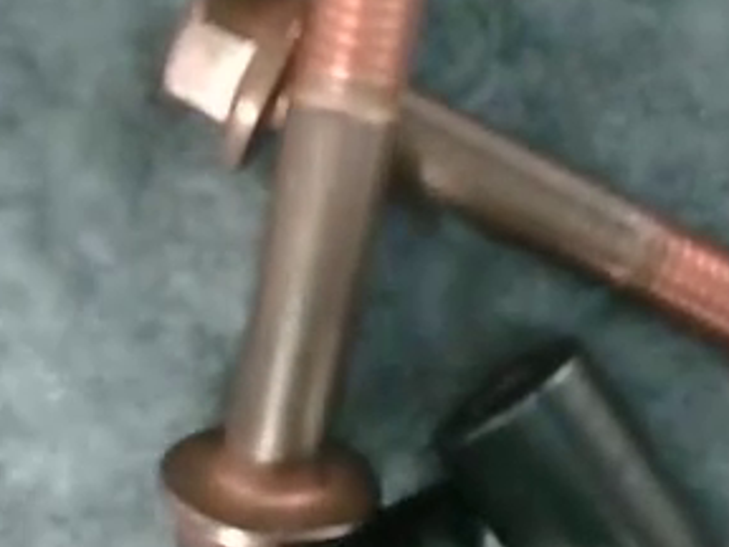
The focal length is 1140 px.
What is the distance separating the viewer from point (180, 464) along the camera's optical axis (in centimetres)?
11.1

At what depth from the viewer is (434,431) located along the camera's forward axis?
0.118 metres

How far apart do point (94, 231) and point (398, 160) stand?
31 mm

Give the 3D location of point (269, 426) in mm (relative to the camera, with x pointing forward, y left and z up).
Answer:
(107, 8, -14)

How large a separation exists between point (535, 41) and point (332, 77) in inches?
1.06

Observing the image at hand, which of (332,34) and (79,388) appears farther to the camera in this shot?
(79,388)

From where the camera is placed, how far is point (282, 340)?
0.105 meters

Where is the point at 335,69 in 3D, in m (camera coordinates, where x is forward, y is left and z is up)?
(0.096, 0.002, 0.017)

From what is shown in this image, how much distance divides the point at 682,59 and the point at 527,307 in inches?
1.18

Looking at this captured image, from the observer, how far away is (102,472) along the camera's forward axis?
0.397 ft

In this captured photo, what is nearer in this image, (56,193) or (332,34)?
(332,34)

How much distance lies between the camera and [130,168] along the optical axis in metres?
0.117

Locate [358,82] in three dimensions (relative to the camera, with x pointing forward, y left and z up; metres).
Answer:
(0.096, 0.000, 0.016)

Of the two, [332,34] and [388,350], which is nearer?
[332,34]

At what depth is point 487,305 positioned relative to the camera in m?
0.118

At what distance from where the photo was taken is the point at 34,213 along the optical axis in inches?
4.61

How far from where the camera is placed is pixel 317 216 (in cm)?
10.1

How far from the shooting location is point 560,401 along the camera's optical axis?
0.107 m

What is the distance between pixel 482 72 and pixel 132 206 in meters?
0.037

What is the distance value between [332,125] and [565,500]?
1.64 inches
